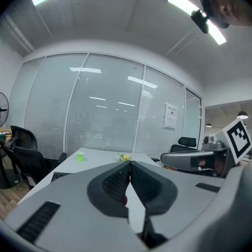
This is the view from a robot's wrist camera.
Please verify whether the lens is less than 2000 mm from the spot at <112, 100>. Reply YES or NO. YES
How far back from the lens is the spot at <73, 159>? Around 596 mm.
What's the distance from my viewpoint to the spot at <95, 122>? Somewhere near 1000 mm.
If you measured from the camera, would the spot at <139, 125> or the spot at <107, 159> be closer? The spot at <107, 159>, I think.
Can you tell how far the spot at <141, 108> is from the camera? It's about 1118 mm away.
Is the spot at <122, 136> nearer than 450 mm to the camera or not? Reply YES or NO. NO
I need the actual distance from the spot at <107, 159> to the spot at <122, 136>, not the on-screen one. Approximately 412 mm.
